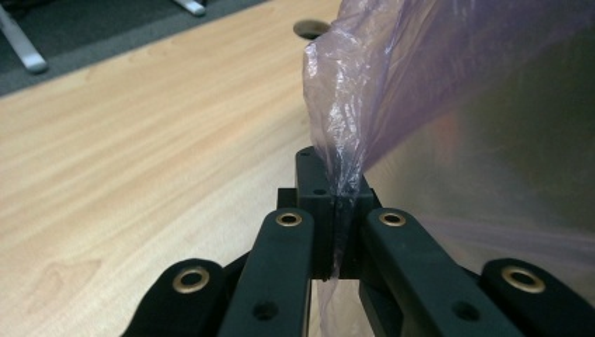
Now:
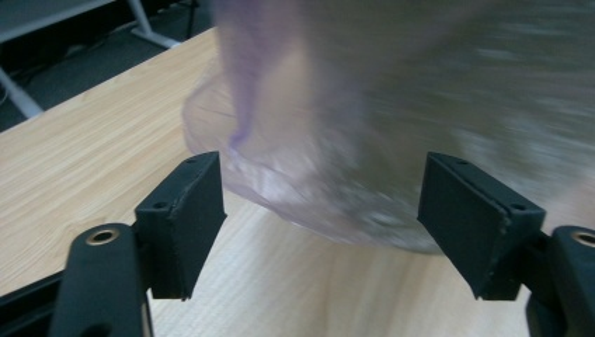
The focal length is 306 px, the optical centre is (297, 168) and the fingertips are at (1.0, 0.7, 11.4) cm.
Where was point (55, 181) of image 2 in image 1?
[40, 193]
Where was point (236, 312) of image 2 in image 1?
out of view
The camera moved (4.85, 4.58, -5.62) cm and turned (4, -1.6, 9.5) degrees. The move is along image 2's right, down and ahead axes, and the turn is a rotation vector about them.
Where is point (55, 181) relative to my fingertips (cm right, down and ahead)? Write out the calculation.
In image 1: (40, 193)
Lens distortion: small
Corrected for the turn = (40, 193) rotated by (-4, 1.6, -9.5) degrees = (60, 255)
Parallax in y = 255 − 181 = 74 px
Pixels from centre = 255 − 168 = 87 px
Depth = (focal length × move down − pixels from centre × move ahead) ÷ parallax = (306 × 4.58 − 87 × (-5.62)) ÷ 74 = (1401.48 − (-488.94)) ÷ 74 = 1890.42 ÷ 74 = 25.5 cm
Right of the camera ≈ -20.5 cm
Down from the camera ≈ 1.1 cm
Offset = (right, down, depth) − fingertips = (-20.5, 1.1, 25.5) − (1.0, 0.7, 11.4) = (-21.5, 0.4, 14.1) cm
Between the fingers? no
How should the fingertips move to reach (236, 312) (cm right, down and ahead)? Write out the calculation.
In image 1: out of view, so can't triangulate
Depth by eye ≈ 18.2 cm
Right of the camera = (x − centre x) × depth ÷ focal length = (236 − 297) × 18.2 ÷ 306 = -3.6 cm
Down from the camera = (y − centre y) × depth ÷ focal length = (312 − 168) × 18.2 ÷ 306 = 8.6 cm
Offset = (right, down, depth) − fingertips = (-3.6, 8.6, 18.2) − (1.0, 0.7, 11.4) = (-4.6, 7.9, 6.8) cm
Between the fingers? no
